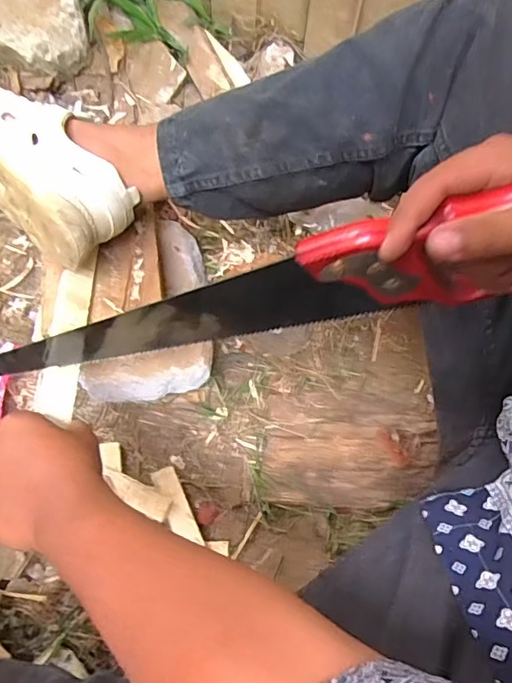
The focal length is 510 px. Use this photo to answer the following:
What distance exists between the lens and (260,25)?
822 millimetres

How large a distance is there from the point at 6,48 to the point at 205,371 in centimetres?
57.4

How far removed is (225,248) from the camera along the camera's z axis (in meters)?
0.710

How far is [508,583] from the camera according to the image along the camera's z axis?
0.889ft

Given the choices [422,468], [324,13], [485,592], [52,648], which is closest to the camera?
[485,592]

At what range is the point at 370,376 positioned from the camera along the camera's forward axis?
2.133 feet

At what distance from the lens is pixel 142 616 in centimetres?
25.6

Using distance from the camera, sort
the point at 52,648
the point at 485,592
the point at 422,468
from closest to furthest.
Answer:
the point at 485,592 < the point at 52,648 < the point at 422,468

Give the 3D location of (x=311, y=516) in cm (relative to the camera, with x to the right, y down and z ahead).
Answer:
(6.4, 19.9, 56.9)

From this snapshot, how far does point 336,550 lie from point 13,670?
31.5cm

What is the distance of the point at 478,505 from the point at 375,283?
0.511ft

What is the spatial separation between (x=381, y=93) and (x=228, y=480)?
0.431 meters

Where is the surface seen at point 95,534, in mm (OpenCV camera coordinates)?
(-97, 118, 309)

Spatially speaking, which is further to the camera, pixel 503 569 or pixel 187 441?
pixel 187 441

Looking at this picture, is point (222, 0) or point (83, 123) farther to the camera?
point (222, 0)

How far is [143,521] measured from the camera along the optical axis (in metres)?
0.318

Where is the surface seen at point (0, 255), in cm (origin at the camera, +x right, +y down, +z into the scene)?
(-32.8, -10.9, 66.5)

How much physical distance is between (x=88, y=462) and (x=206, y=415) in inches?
9.32

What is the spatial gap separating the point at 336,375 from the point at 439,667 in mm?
404

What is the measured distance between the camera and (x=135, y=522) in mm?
318

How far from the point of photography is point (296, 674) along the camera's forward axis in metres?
0.212

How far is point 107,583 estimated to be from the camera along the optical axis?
0.282 m

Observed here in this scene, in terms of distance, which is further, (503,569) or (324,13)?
(324,13)
